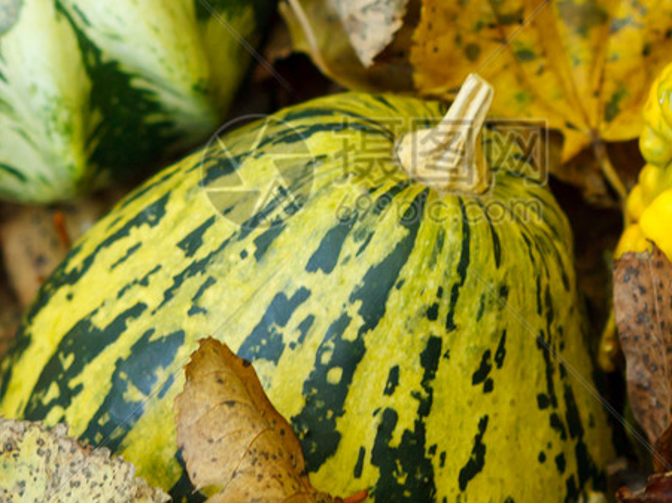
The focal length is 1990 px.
What's the actual width across the green striped gourd @ 350,325 in inches? No need to be exact. Answer: Approx. 3 inches.
